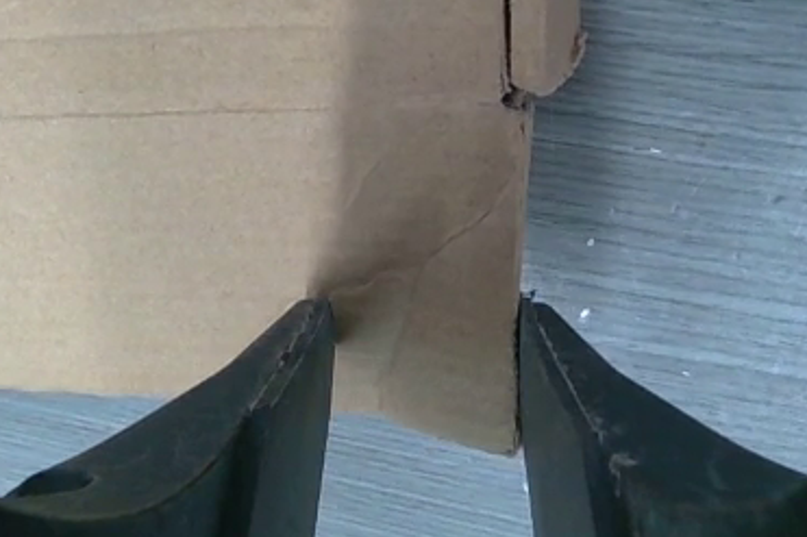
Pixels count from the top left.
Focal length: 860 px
> Which way, and how far, should the hand shift sideways to be centered on the box located at x=181, y=7?
0.038 metres to the left
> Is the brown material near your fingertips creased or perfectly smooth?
creased
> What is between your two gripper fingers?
a piece of cardboard
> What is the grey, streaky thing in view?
a flat surface with a wood-grain look
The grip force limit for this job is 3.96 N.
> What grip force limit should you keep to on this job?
3.96 N
